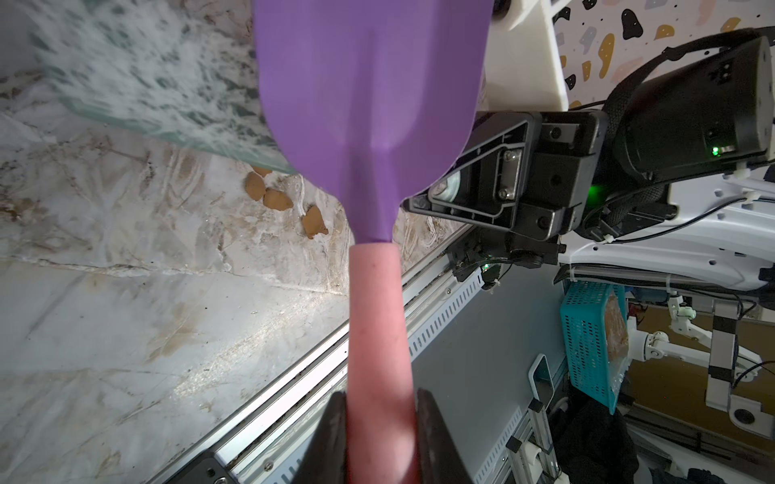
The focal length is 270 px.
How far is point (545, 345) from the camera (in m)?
0.734
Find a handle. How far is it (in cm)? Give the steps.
Pixel: (380, 389)
Endpoints: (348, 365), (410, 362)
Size in the image = sqrt((410 - 348)**2 + (365 - 362)**2) = 62 px
Actual size ~ 1.9 cm
Depth = focal length * actual size / size in the image = 270 * 1.9 / 62 = 8.3 cm
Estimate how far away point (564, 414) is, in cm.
110.8
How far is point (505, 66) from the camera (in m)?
0.161
